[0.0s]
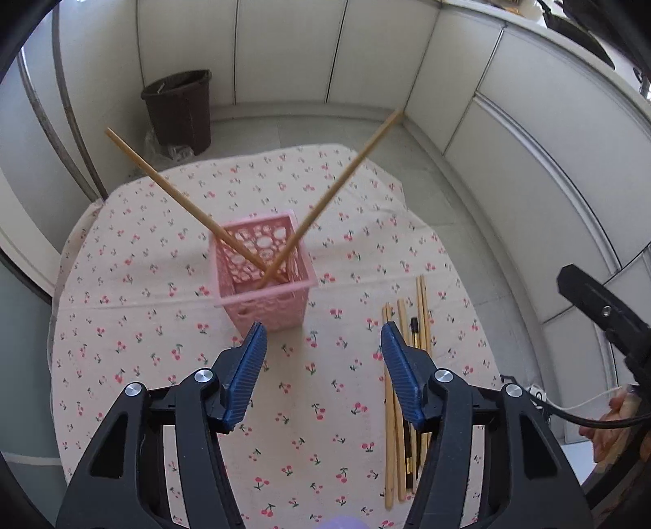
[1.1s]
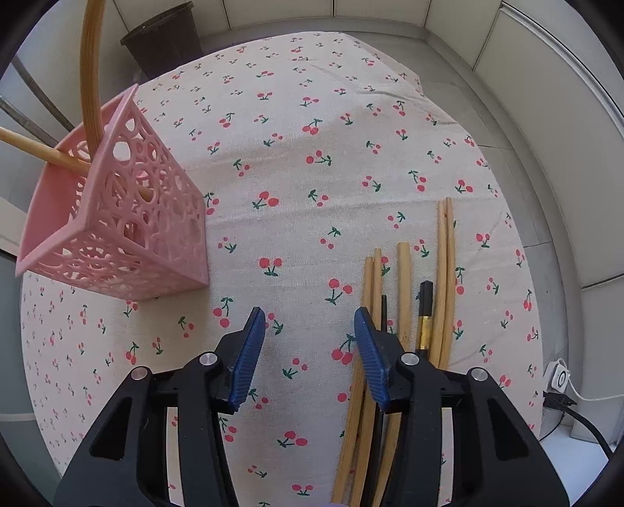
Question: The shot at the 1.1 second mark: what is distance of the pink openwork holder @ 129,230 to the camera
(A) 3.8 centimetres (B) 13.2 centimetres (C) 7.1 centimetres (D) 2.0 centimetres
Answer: C

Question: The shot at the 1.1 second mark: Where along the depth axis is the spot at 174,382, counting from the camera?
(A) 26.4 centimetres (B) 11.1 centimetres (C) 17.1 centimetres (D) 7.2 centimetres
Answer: D

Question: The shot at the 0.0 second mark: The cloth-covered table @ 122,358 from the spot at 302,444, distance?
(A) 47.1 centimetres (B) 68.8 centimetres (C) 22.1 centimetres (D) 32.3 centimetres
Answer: C

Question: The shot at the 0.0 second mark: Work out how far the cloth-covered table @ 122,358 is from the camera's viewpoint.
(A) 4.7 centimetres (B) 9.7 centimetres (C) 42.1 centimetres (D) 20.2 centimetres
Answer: D

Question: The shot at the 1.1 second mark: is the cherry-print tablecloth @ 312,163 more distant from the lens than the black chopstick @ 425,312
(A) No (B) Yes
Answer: B

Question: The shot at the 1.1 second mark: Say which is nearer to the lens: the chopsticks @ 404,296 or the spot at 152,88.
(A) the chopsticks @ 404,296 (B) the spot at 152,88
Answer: A

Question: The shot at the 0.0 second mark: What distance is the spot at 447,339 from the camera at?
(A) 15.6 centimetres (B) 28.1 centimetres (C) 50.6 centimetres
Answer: B

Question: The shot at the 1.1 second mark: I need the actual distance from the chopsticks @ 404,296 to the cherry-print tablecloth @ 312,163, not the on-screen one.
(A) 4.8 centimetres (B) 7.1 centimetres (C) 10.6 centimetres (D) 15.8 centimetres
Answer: C

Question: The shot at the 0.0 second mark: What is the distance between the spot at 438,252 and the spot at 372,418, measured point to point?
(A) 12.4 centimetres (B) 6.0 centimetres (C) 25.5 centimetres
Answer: C

